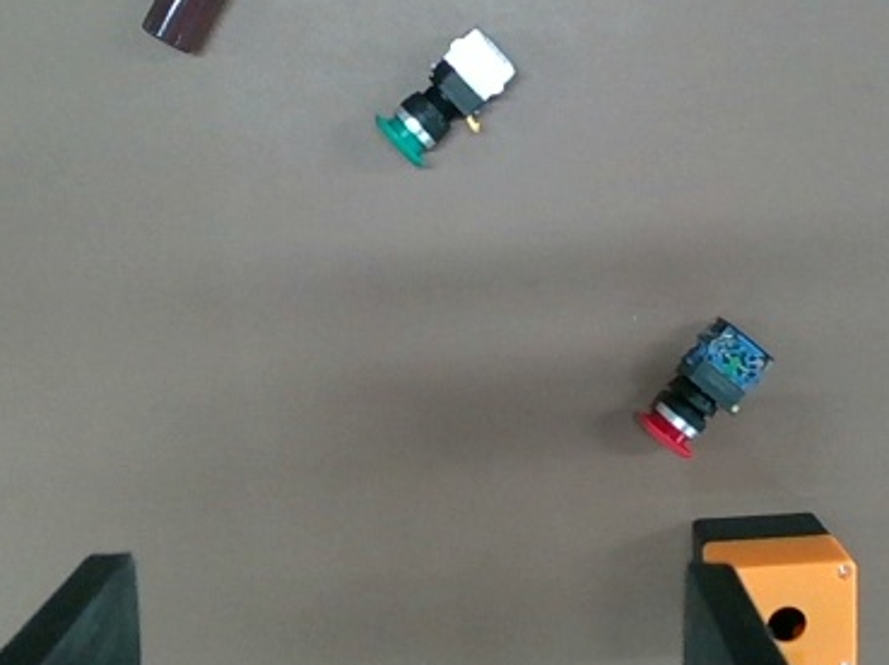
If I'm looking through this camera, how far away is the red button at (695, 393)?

About 53.4 cm.

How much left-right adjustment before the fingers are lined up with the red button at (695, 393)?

About 13.7 cm right.

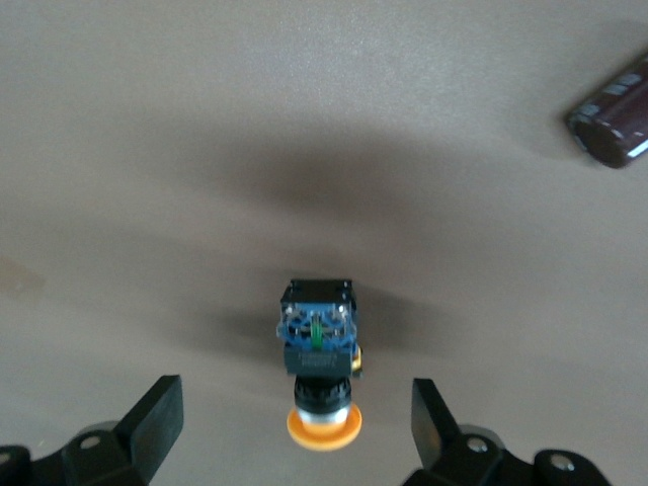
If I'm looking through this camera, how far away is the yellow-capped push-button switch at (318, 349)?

About 18.0 cm.

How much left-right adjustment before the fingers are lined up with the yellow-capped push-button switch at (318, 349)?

About 0.7 cm right.

